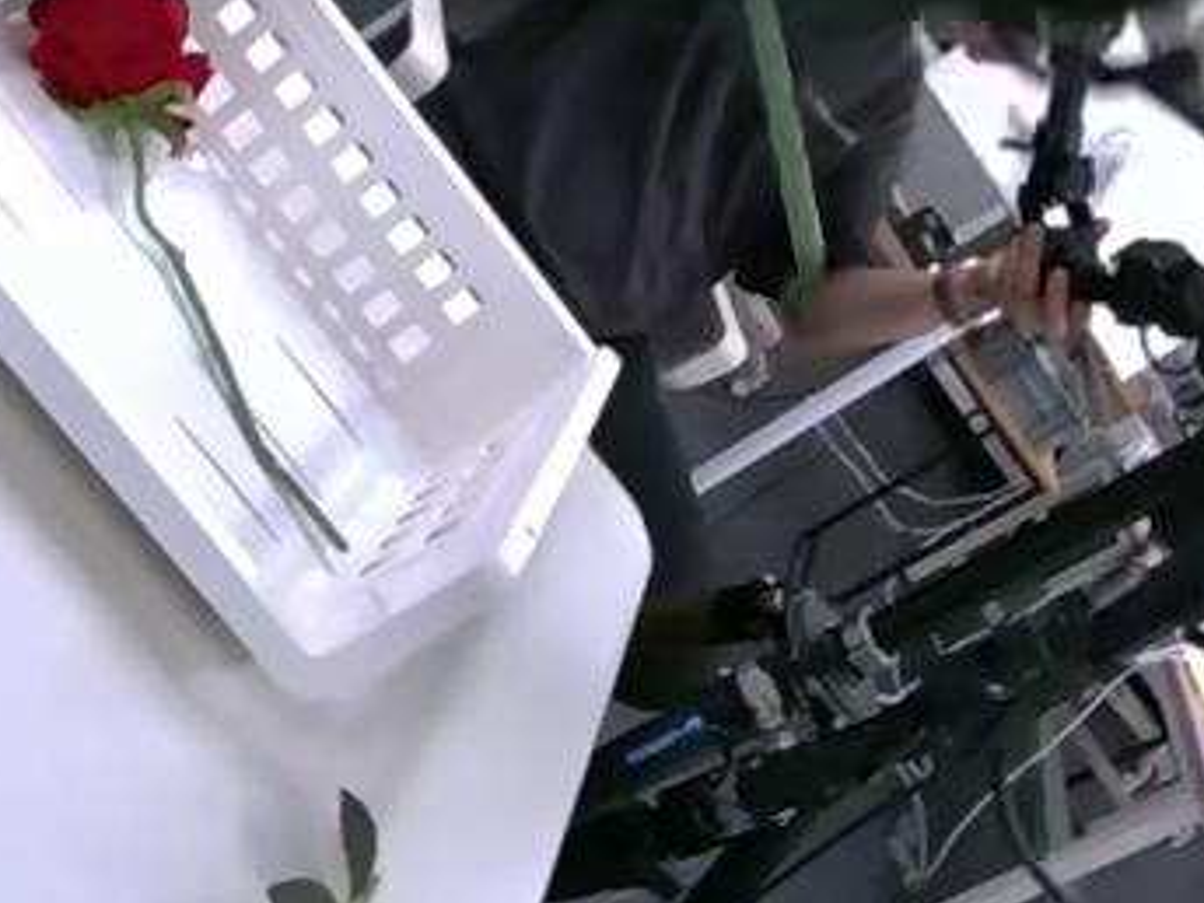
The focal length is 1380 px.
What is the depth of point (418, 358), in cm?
79.1
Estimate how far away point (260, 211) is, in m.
0.773
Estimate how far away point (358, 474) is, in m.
0.718
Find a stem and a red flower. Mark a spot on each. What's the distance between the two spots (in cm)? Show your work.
Stem: pixel (215, 351), depth ≈ 66.9 cm
Red flower: pixel (117, 26), depth ≈ 68.4 cm
Offset in the image plane ≈ 17.1 cm
Depth offset = 68.4 - 66.9 = 1.5 cm
Total distance = sqrt(offset in the image plane^2 + depth offset^2) = sqrt(17.1^2 + 1.5^2) = 17.2 cm
